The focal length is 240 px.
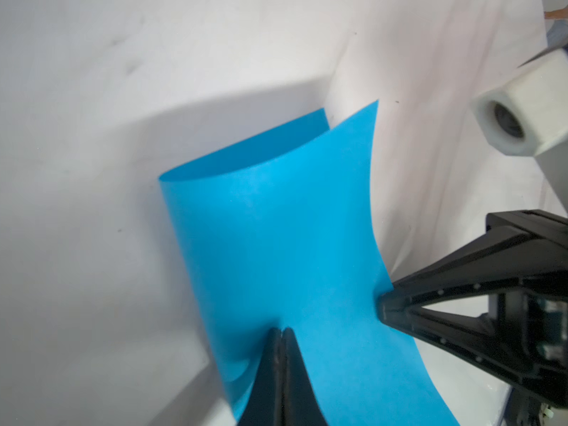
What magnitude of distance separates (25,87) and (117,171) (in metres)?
0.028

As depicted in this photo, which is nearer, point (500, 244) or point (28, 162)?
point (28, 162)

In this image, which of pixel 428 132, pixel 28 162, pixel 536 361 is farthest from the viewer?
pixel 428 132

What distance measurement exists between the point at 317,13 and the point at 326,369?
0.525 feet

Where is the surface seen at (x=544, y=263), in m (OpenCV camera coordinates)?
(0.107, 0.019, 0.100)

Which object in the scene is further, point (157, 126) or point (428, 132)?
point (428, 132)

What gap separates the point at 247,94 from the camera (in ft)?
0.301

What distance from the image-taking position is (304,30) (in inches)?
4.16

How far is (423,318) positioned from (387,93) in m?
0.121

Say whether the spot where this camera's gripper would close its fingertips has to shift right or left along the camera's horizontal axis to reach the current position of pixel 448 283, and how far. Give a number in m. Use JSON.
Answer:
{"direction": "right", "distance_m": 0.082}

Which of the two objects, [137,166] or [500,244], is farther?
[500,244]

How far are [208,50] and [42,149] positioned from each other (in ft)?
0.190

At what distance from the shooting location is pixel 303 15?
0.105 m

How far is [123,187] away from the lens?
7.3 cm

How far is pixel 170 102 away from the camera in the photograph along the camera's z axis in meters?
0.078

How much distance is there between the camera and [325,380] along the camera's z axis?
0.392ft

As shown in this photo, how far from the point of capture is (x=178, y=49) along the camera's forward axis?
7.9 centimetres

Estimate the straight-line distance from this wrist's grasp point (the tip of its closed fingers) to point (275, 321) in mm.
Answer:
9

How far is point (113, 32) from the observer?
7.0 cm

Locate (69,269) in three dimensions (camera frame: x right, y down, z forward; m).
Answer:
(-0.061, 0.015, 0.067)

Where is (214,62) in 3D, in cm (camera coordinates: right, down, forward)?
(-2.5, -5.1, 8.5)

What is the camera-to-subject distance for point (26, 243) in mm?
62

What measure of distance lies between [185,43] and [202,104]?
2.0 centimetres

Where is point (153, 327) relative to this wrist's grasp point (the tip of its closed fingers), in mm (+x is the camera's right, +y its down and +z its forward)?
(-42, -13, -15)

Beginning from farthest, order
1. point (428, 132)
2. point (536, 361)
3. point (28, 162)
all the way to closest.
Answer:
point (428, 132) → point (536, 361) → point (28, 162)

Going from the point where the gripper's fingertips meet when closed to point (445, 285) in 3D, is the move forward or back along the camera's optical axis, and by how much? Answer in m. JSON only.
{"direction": "forward", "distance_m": 0.023}
